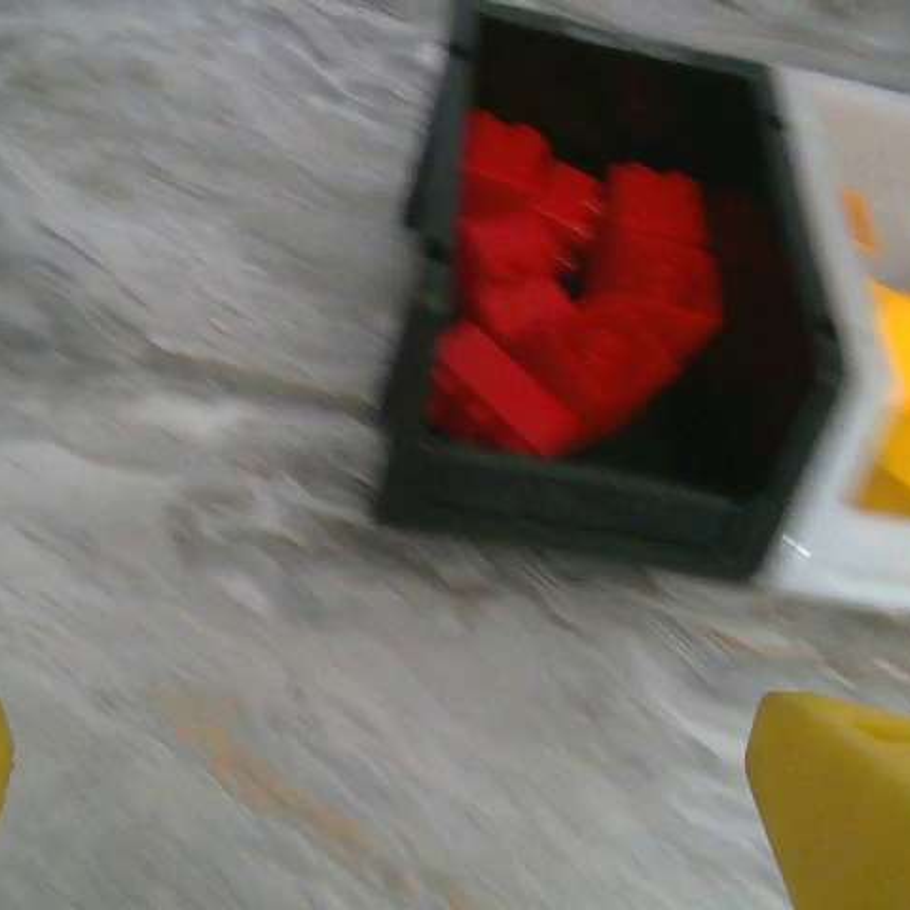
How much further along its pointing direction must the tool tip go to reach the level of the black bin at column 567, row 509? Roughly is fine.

It's 12 cm.

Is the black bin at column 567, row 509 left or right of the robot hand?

Right, I think.

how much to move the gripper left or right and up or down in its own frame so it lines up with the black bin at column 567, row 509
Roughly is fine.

The gripper should go 5 cm right and 3 cm down.

